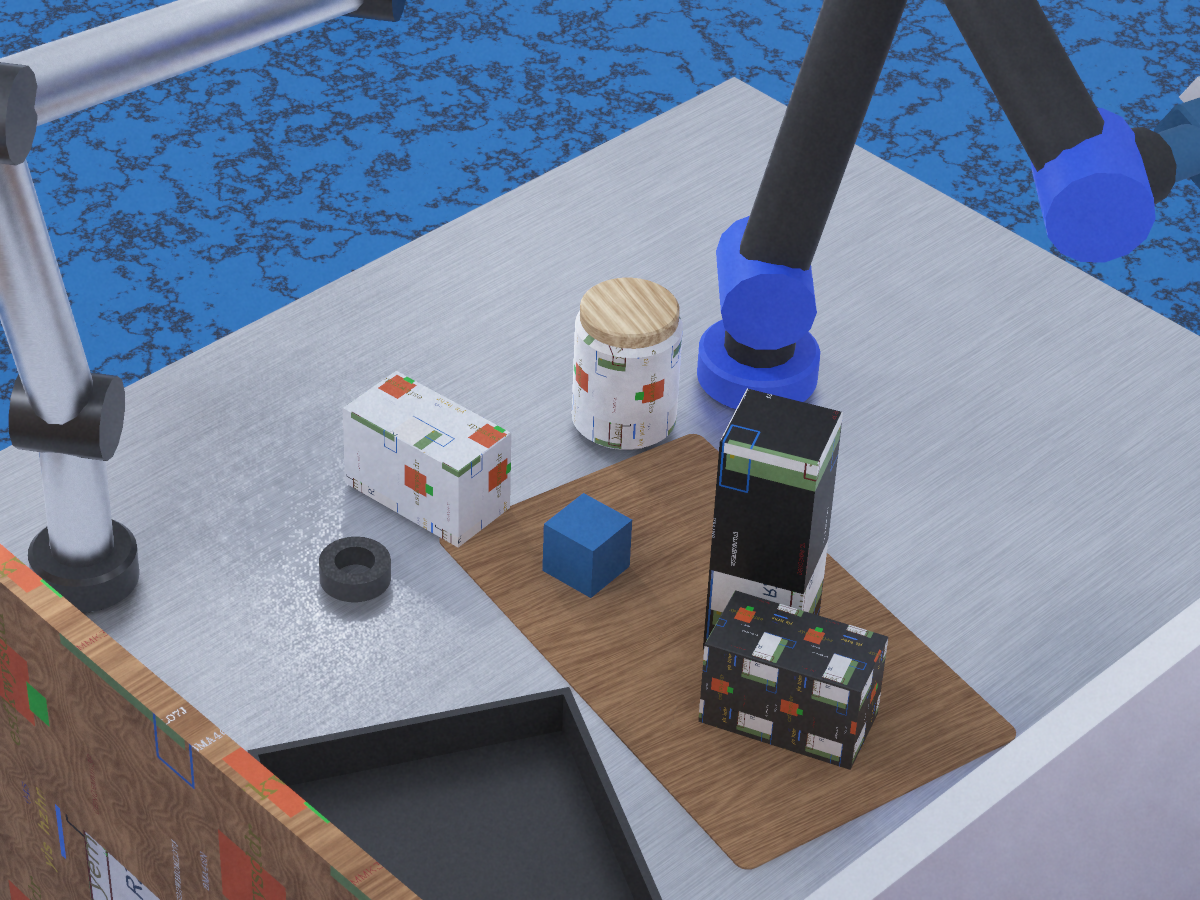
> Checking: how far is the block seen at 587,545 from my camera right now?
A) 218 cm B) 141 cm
A
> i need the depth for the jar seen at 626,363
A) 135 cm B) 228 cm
B
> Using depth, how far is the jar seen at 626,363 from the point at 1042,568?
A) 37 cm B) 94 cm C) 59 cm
A
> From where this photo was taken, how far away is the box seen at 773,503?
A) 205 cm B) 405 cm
A
